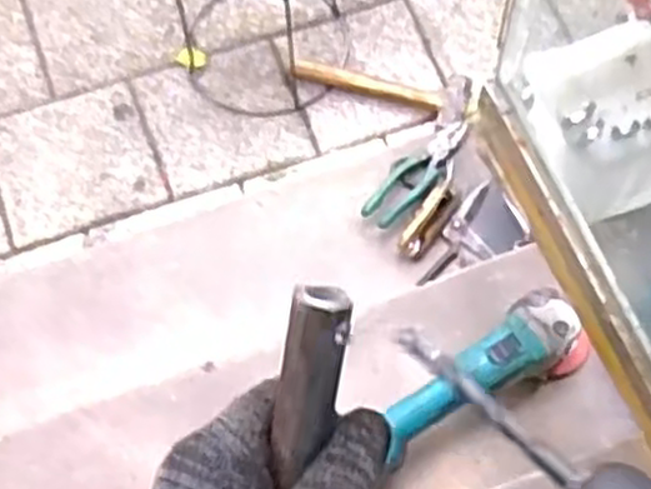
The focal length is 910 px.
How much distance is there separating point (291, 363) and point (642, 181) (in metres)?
0.806

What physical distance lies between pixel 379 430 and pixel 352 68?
4.098 ft

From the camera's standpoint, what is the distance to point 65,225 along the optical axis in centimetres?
148.4

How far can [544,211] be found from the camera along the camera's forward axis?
2.774 ft

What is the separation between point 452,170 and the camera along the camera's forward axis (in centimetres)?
124.9

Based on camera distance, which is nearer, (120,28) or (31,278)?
(31,278)

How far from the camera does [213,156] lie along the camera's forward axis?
5.012 ft

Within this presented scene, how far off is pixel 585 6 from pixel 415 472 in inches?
39.58

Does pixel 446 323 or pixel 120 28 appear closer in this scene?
pixel 446 323

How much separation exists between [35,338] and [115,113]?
48.7cm

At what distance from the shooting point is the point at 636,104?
97.3 centimetres

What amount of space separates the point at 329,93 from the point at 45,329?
629 mm

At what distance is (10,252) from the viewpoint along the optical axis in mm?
1441

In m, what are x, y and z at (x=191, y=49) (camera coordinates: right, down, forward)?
(-0.222, -0.326, 1.603)

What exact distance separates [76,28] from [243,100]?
325 mm

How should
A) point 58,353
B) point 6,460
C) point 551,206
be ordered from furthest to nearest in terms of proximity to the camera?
1. point 58,353
2. point 6,460
3. point 551,206

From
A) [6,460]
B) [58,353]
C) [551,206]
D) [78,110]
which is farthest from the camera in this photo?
[78,110]

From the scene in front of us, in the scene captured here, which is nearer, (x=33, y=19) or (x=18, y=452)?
(x=18, y=452)

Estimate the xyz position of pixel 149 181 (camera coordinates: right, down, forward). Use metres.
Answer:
(-0.280, -0.097, 1.510)

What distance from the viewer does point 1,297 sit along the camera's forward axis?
4.026ft

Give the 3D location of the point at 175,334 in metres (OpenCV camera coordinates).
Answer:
(-0.196, 0.120, 1.215)

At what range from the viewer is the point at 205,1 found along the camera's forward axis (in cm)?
165.0

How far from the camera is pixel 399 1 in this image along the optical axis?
5.460ft
